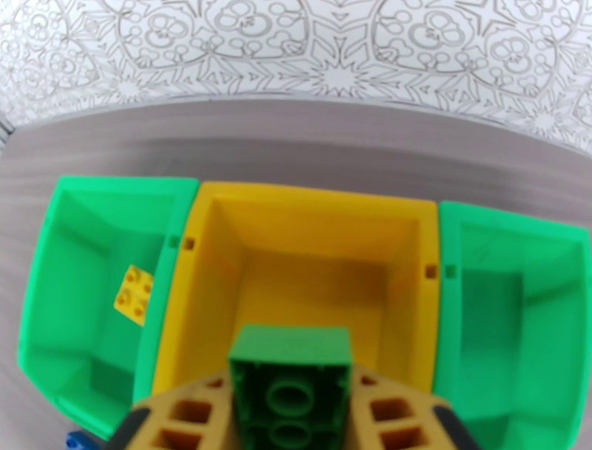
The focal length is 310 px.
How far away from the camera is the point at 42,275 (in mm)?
149

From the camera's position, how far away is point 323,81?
275mm

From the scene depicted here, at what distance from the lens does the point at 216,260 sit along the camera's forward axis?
0.526ft

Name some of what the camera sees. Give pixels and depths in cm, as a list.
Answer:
- yellow bin (311, 215): 15.5 cm
- green bin (45, 318): 14.9 cm

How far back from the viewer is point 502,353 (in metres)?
0.171

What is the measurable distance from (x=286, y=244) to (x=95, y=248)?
0.497 feet

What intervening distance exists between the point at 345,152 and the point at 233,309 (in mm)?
149

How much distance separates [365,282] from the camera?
0.201 m

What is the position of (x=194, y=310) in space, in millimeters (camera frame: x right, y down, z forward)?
(-47, 39, 138)

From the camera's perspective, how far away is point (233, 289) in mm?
192

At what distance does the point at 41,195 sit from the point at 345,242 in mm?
345

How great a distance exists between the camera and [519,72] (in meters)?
0.198

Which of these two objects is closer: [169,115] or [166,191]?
[166,191]

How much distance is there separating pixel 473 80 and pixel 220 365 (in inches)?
12.48

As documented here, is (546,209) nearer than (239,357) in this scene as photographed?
No

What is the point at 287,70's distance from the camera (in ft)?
0.879

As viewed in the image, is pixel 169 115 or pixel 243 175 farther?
pixel 169 115

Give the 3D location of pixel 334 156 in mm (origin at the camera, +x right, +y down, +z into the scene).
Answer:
(33, -57, 243)
